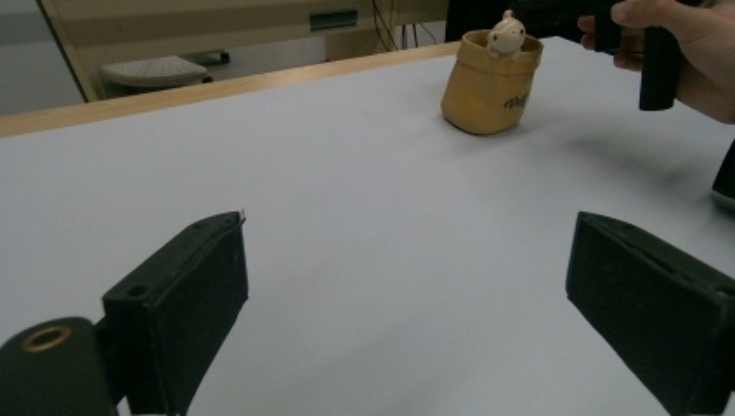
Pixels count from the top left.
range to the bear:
296 millimetres
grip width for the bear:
28 millimetres
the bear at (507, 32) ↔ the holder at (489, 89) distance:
50 millimetres
